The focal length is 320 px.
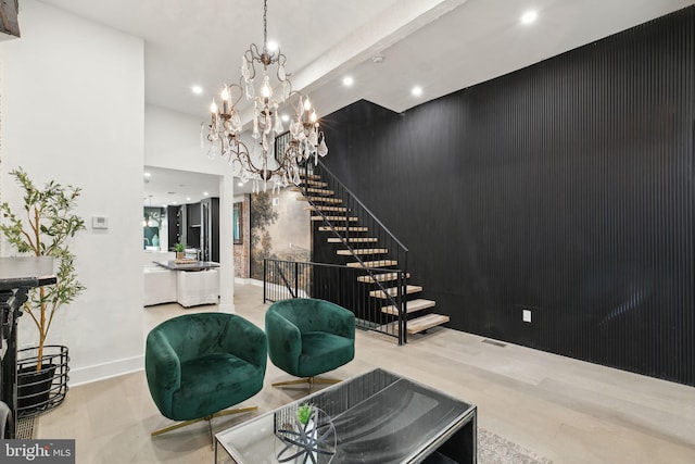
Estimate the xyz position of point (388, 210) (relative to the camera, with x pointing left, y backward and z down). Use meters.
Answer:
(-0.73, -5.81, -0.39)

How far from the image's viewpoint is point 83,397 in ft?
9.29

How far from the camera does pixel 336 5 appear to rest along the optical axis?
2996mm

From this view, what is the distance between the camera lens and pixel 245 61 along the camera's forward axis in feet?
7.75

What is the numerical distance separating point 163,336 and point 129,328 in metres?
1.43

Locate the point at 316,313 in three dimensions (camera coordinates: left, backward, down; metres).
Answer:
(0.32, -3.29, 0.83)

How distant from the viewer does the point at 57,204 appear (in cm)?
289

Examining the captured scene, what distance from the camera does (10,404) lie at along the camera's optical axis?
1.42 meters

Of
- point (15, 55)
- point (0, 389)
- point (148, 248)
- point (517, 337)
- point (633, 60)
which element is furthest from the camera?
point (148, 248)

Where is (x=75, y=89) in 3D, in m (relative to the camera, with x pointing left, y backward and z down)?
(2.59, -3.07, -1.35)

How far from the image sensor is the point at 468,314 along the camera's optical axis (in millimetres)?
4664

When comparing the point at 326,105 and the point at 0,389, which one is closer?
the point at 0,389

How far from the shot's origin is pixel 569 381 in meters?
3.17

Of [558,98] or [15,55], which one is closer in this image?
[15,55]

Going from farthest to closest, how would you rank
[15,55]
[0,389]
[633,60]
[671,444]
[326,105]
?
[326,105] → [633,60] → [15,55] → [671,444] → [0,389]

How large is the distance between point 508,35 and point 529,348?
3637mm

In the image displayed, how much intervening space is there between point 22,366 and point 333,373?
271 centimetres

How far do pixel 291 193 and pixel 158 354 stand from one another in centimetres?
567

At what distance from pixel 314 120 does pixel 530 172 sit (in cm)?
299

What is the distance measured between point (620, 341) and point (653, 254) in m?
0.97

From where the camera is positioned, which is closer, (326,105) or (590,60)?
(590,60)

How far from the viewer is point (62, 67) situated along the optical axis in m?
3.01

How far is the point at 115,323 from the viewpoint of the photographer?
3268mm
